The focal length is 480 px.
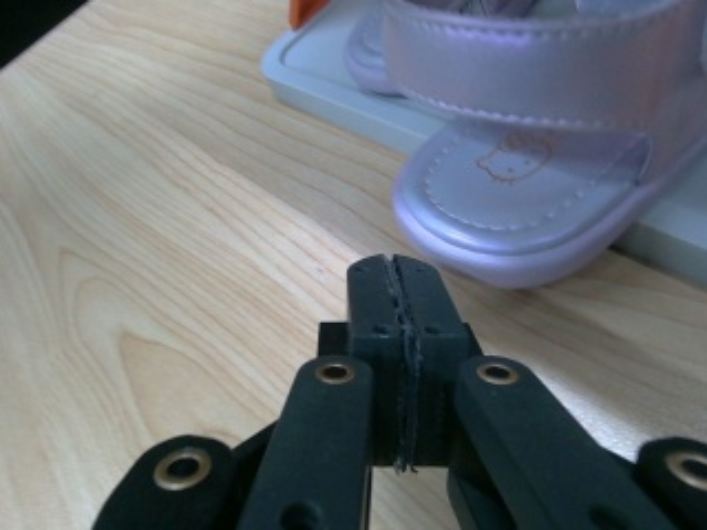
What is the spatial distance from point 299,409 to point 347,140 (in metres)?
0.139

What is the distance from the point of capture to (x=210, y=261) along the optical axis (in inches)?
6.88

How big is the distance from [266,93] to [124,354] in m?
0.132

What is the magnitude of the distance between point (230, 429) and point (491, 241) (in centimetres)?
8.7

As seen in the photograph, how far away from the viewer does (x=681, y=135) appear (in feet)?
0.369

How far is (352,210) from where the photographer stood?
6.44 inches

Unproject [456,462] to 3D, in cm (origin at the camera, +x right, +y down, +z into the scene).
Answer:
(1.6, 3.1, 7.5)

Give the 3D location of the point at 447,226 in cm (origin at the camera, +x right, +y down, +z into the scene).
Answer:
(2.1, -0.9, 10.6)

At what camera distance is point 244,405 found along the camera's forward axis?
13.7cm

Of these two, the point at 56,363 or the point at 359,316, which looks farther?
the point at 56,363

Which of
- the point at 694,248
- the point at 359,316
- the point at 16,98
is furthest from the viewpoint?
the point at 16,98

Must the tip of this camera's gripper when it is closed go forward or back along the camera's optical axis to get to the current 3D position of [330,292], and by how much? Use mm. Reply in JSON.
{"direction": "forward", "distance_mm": 36}

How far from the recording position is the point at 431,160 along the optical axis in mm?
137

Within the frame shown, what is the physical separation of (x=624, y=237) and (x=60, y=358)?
0.189m

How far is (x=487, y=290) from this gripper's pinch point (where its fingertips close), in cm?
3.4

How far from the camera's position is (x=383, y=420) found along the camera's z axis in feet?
0.262

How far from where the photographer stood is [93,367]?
0.547 feet

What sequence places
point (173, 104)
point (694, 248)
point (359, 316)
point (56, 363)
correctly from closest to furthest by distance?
point (359, 316) < point (694, 248) < point (56, 363) < point (173, 104)

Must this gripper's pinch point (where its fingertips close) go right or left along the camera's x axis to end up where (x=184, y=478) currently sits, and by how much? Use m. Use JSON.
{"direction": "left", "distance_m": 0.027}

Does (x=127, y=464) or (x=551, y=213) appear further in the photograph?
(x=127, y=464)

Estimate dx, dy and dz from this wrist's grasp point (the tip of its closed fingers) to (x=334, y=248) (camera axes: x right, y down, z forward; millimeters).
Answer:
(-14, -12, 45)

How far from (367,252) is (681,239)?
0.082 m

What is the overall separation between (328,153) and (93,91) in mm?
203

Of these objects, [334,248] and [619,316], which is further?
[334,248]

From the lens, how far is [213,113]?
231 millimetres

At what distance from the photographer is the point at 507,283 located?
11.4 cm

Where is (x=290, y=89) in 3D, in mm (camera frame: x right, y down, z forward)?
(-26, -74, 201)
